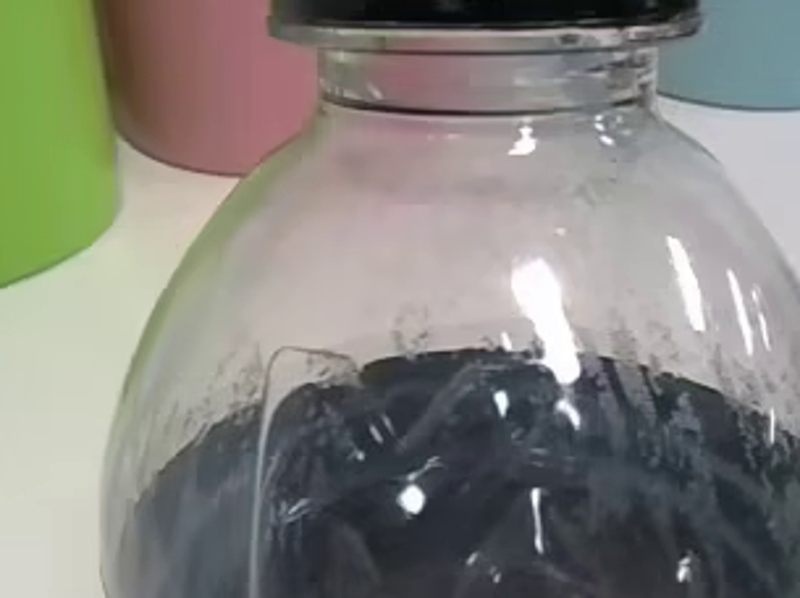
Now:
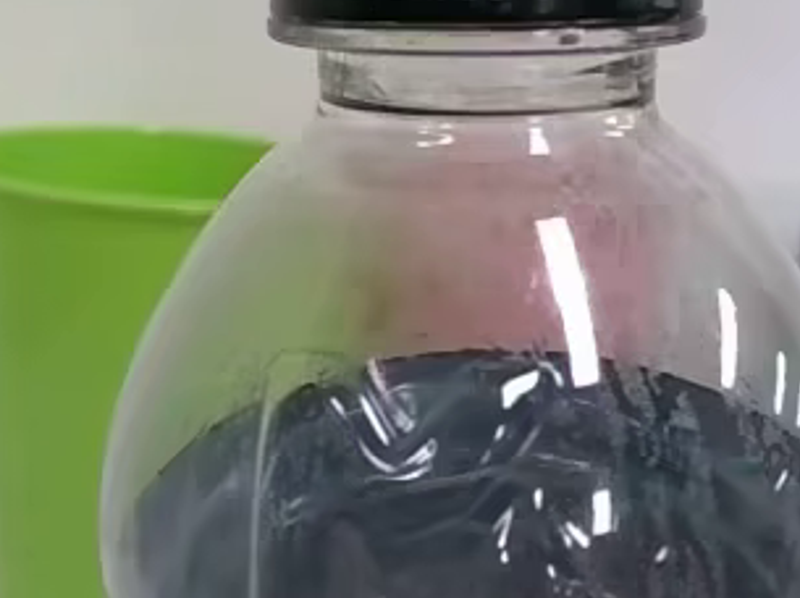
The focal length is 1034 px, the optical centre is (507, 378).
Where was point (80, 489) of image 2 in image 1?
out of view
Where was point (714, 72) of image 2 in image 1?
out of view
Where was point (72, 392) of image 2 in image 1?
out of view
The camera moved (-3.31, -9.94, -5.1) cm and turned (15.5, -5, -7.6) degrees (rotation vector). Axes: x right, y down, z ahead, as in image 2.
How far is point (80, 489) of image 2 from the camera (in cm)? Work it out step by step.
Same point in image 1: out of view, so can't triangulate
Depth ≈ 37.0 cm
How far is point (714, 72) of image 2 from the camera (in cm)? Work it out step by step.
Same point in image 1: out of view, so can't triangulate
Depth ≈ 62.9 cm
